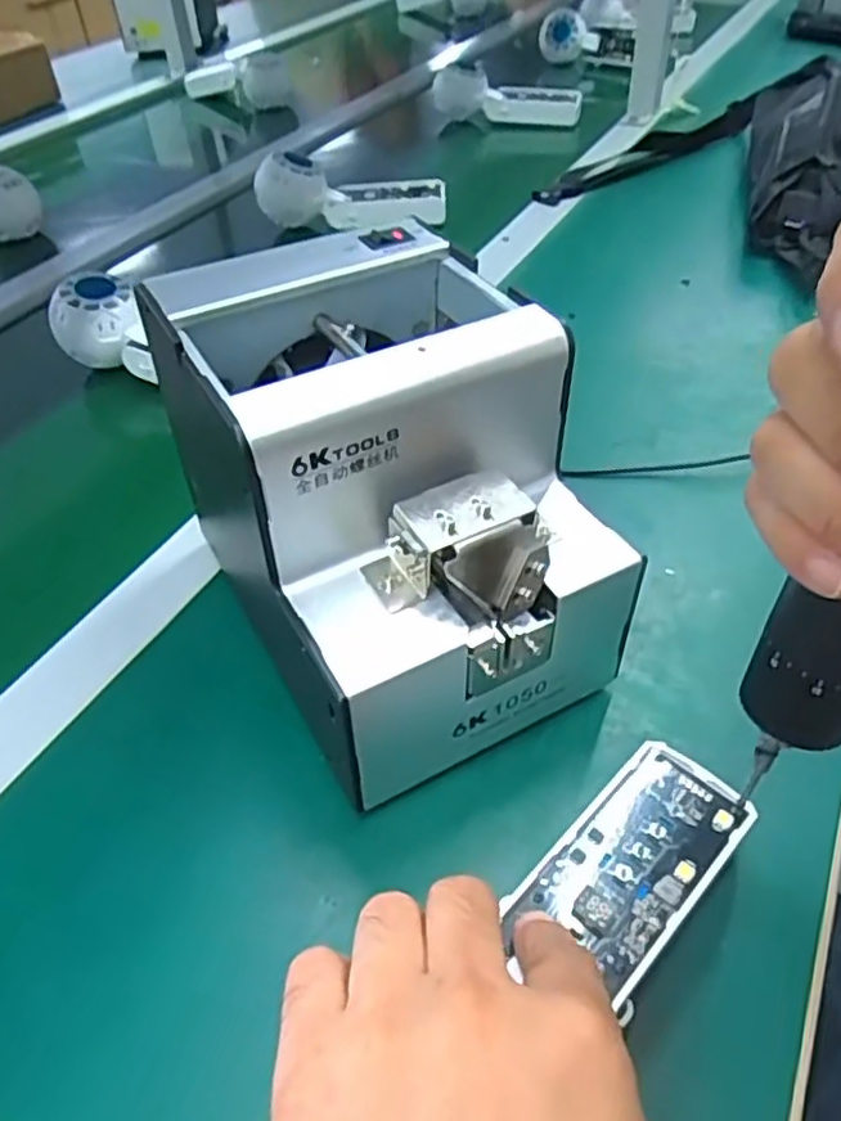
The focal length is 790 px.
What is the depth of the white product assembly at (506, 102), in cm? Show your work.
Opposite edges: (431, 90), (581, 106)
Physical size ≈ 17.2 cm
Size in the image = √((581 − 431)² + (106 − 90)²) = 151 px
Distance from the camera = focal length × physical size ÷ size in the image = 790 × 17.2 ÷ 151 = 90.0 cm
